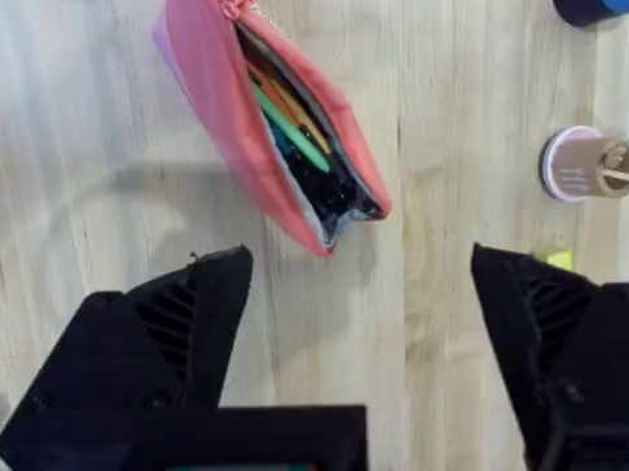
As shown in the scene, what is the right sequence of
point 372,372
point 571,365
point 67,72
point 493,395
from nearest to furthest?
1. point 571,365
2. point 67,72
3. point 372,372
4. point 493,395

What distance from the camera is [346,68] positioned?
42.1cm

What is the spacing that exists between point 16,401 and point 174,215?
19.7 cm

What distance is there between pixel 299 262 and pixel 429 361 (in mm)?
183

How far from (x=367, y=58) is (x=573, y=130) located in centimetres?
23.0

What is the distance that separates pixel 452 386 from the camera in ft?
1.70

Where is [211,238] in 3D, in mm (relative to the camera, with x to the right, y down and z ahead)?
(-88, 3, 425)

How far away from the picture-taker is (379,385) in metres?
0.49

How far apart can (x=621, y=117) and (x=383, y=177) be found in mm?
291

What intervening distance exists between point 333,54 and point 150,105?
0.518 ft

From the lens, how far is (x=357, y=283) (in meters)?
0.47

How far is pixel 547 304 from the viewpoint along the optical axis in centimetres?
12.1

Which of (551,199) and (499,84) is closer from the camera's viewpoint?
(499,84)

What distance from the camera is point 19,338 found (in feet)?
1.33

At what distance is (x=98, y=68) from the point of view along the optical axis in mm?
380

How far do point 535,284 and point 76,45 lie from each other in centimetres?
37.5

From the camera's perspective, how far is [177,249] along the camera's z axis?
1.380 feet

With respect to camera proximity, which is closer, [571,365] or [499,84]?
[571,365]

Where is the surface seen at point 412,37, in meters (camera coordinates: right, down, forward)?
(0.089, -0.181, 0.428)

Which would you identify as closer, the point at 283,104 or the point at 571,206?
the point at 283,104

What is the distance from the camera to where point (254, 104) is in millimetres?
326

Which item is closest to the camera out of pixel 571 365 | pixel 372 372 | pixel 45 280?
pixel 571 365

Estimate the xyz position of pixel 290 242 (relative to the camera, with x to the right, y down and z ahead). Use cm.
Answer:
(-2.1, 0.7, 44.2)
